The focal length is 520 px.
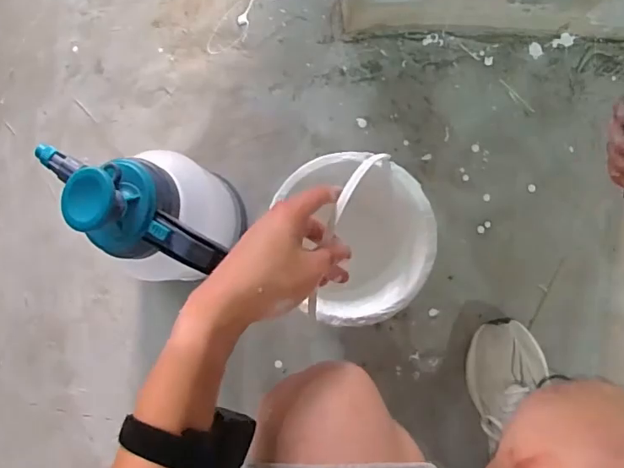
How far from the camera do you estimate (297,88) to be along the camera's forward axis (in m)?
0.69

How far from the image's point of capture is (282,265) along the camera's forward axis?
0.36 m

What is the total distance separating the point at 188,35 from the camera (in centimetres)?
69.7

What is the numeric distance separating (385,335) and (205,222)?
29.3cm

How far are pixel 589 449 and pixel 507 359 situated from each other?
44.5cm

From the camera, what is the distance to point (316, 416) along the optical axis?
1.229 ft

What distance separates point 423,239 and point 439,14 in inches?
12.46

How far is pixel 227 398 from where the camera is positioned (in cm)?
65.6

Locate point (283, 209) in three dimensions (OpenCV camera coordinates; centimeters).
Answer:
(-2.1, -1.8, 38.7)

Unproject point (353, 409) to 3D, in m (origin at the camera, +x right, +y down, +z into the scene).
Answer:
(0.028, 0.131, 0.378)

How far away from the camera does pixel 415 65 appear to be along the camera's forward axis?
684 millimetres

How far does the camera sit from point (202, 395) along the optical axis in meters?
0.32

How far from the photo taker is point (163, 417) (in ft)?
1.00

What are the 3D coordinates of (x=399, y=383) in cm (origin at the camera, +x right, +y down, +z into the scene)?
(11.3, 19.8, 66.4)

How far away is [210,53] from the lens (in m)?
0.69
